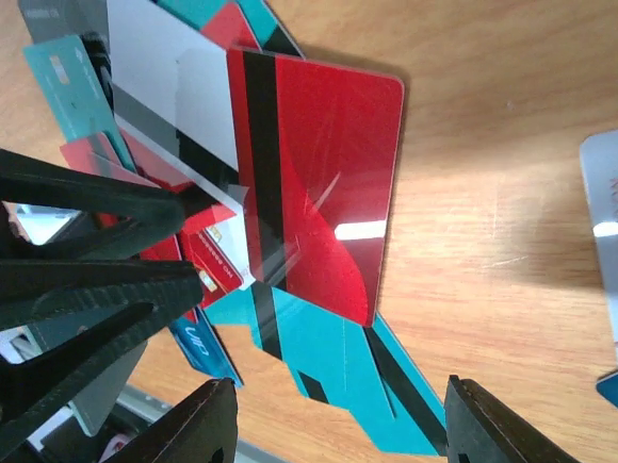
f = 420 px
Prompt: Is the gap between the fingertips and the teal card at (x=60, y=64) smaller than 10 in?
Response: yes

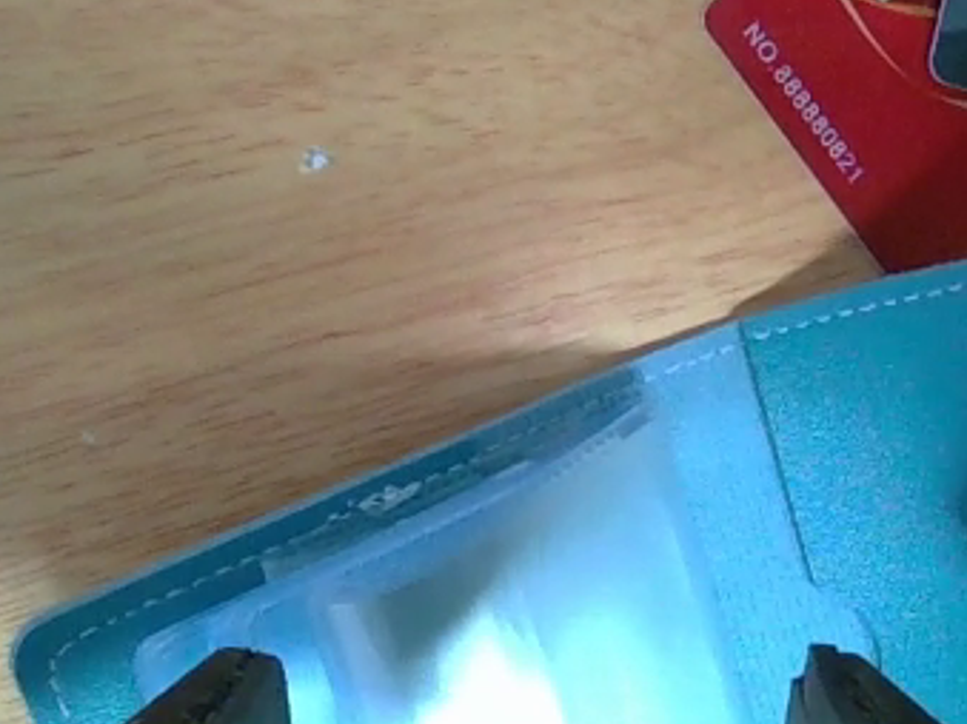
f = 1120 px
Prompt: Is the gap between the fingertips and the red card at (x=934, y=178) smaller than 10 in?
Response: yes

